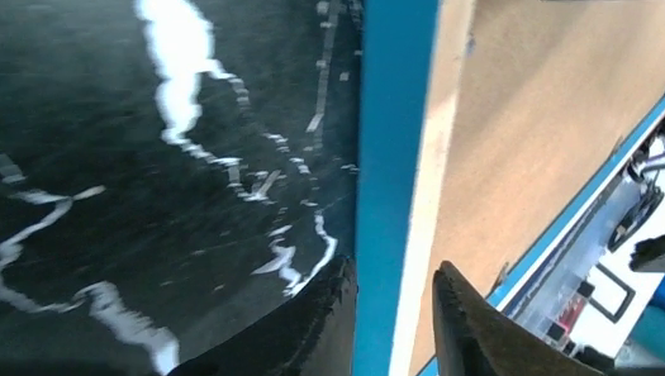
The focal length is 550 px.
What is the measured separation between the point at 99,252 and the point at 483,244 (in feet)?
0.656

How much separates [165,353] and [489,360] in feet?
0.291

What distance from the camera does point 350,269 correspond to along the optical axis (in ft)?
0.479

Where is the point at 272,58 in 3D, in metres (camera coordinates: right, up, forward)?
(-0.012, 0.026, 0.113)

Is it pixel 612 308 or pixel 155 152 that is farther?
pixel 612 308

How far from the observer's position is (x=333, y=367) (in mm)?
111

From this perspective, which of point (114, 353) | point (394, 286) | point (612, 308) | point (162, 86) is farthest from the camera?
point (612, 308)

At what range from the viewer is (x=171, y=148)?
10.6cm

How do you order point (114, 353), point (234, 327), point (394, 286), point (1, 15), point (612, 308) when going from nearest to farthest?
point (1, 15) → point (114, 353) → point (234, 327) → point (394, 286) → point (612, 308)

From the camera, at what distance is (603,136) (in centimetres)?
37.2

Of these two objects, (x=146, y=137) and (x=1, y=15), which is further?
(x=146, y=137)

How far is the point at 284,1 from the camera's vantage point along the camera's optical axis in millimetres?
108

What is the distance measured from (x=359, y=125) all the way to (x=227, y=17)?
57 millimetres

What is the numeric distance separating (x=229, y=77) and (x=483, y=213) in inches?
6.46

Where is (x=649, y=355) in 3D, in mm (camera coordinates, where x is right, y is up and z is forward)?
(1568, -830, 2517)

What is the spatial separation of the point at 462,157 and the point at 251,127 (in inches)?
3.83

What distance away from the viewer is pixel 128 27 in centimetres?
8.8

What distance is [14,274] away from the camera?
9.5 cm

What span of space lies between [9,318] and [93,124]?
0.121 ft

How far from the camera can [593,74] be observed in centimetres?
27.0

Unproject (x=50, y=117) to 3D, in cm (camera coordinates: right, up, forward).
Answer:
(-4.1, 1.0, 8.6)

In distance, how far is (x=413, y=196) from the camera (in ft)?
0.493

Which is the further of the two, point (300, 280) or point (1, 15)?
point (300, 280)
